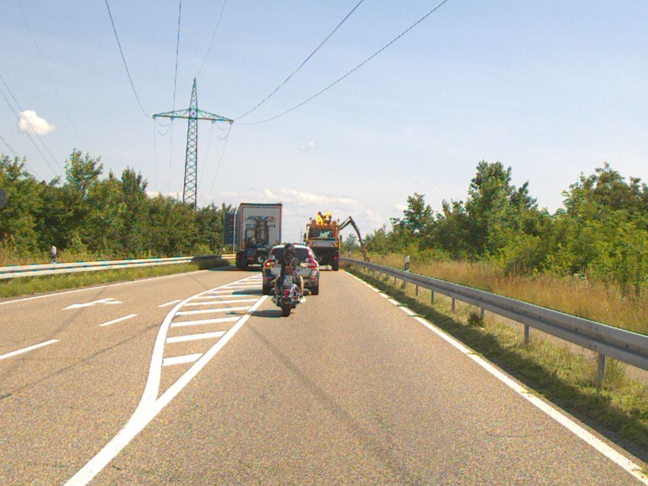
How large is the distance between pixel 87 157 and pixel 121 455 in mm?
49456

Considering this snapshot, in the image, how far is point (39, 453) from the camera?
7.42 m

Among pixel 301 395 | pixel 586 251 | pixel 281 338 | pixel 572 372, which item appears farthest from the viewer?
pixel 586 251

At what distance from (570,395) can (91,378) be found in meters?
5.37

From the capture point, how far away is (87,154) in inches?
2179

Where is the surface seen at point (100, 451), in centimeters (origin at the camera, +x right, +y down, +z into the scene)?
(-164, 147, 744)

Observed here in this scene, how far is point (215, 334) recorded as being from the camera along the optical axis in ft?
57.2

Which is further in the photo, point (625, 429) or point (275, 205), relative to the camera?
point (275, 205)

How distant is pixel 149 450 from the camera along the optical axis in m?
7.62

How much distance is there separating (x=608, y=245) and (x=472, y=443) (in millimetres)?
29261

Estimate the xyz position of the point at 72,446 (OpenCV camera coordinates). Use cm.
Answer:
(-191, 148, 769)

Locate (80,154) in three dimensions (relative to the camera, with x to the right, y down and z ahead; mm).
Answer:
(-13507, -4717, 56027)

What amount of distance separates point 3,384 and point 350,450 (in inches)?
195

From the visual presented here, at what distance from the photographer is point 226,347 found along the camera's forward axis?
50.1 ft

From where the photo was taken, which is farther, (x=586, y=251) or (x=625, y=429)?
(x=586, y=251)

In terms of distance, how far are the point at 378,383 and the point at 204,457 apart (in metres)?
4.44

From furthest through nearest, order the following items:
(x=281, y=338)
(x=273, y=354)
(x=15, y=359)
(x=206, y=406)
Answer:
1. (x=281, y=338)
2. (x=273, y=354)
3. (x=15, y=359)
4. (x=206, y=406)

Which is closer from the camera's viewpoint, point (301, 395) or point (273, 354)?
point (301, 395)

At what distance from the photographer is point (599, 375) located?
11322 mm

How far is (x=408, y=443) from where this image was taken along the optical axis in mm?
7848

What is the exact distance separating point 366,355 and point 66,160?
144 ft

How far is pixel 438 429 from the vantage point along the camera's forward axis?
8584 millimetres

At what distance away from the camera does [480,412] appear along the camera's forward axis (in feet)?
31.2
